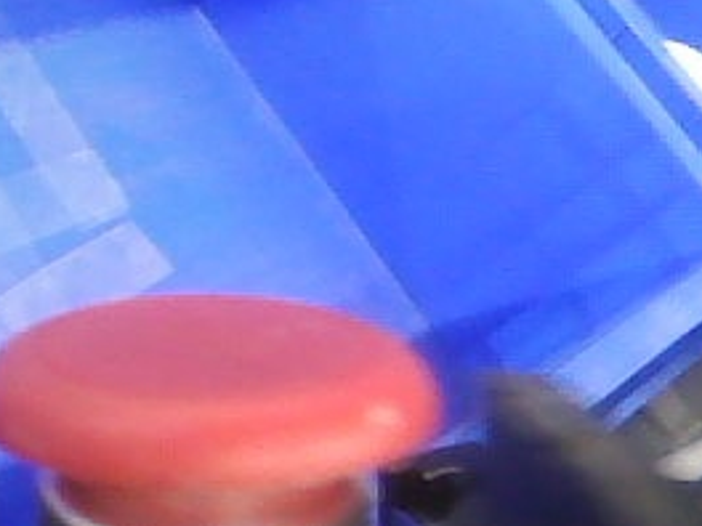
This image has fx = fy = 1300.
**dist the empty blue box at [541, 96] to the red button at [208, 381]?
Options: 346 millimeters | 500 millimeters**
500 millimeters

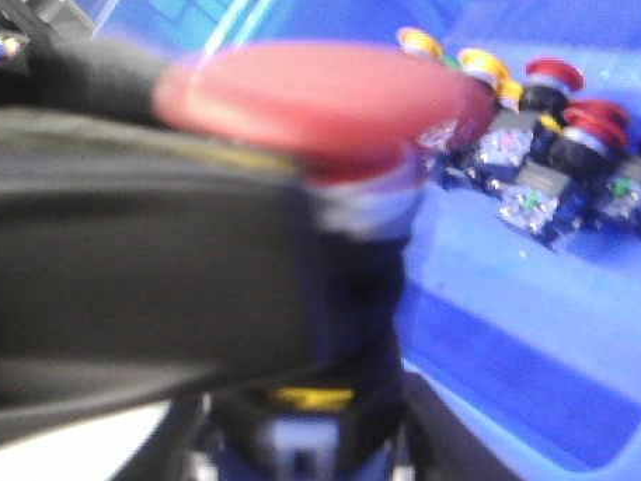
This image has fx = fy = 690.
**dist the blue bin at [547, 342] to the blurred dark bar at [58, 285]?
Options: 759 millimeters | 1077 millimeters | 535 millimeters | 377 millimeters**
377 millimeters

